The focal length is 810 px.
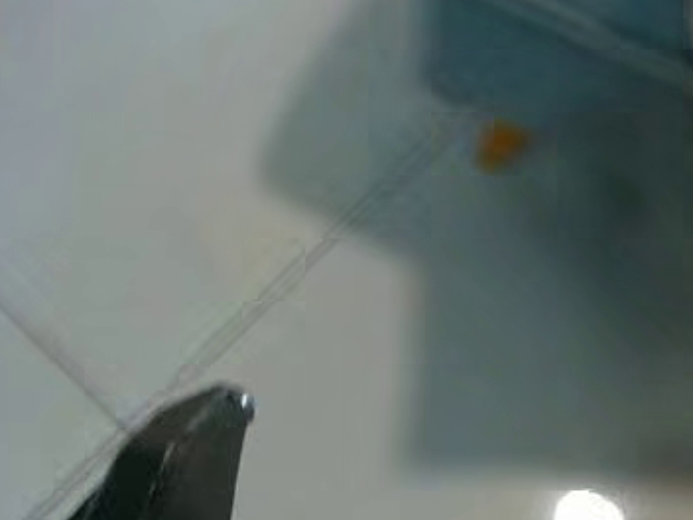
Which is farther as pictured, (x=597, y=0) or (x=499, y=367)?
(x=499, y=367)

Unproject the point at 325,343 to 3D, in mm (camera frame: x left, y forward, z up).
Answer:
(20, 817, -85)

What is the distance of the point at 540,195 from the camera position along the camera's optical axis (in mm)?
879

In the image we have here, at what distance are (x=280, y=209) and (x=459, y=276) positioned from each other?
20.6cm

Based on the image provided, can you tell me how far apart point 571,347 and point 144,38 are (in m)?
0.61

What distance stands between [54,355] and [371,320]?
0.32 metres

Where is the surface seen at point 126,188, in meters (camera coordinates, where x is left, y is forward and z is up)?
(0.234, 0.909, 0.076)

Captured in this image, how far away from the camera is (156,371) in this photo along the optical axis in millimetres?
812

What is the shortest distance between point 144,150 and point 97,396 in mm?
283

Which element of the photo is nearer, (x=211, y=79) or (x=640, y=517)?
(x=640, y=517)

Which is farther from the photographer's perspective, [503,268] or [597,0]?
[503,268]

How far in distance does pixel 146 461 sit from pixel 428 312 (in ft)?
2.47

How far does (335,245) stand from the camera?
0.87 meters

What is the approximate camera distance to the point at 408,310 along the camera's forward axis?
83.0 centimetres

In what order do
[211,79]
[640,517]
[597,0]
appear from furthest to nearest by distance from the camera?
[211,79] → [640,517] → [597,0]

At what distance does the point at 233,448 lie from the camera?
0.11m

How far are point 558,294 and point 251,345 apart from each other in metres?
0.32

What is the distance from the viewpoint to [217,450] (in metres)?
0.10

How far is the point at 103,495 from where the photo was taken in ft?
0.27

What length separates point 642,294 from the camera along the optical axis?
32.49 inches

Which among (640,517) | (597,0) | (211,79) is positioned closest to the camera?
(597,0)

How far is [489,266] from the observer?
0.85 metres

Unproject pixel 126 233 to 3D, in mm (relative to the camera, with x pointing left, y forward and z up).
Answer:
(229, 884, 26)
